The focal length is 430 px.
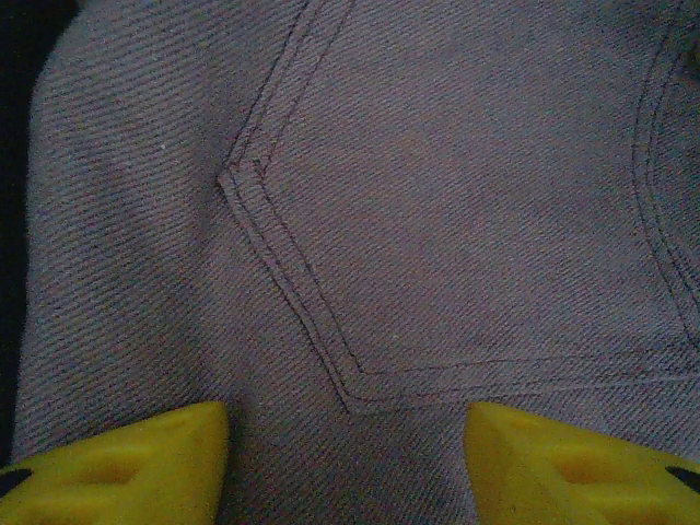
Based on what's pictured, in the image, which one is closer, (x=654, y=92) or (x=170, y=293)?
(x=170, y=293)

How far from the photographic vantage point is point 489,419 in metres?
0.08

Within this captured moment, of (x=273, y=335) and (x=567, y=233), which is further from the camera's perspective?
(x=567, y=233)

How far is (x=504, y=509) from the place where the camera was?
73 mm

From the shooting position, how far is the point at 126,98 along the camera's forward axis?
81mm

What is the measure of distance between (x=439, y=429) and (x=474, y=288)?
37 mm

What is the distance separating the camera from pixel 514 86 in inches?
4.74

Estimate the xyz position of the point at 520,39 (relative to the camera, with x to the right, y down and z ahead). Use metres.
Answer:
(0.049, -0.063, 0.119)

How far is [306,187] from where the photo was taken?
10.2 centimetres

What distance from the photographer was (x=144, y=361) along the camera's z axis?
8.3 centimetres

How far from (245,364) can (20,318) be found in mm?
43

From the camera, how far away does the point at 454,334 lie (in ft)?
0.36

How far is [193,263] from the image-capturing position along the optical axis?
9.0cm

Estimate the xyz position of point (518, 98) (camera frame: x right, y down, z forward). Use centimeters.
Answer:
(5.0, -4.7, 12.1)

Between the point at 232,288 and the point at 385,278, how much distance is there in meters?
0.04

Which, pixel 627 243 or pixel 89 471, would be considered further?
pixel 627 243

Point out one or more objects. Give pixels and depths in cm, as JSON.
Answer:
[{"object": "grey-purple garment", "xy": [438, 219], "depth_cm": 11.4}]

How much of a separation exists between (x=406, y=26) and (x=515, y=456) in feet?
0.32
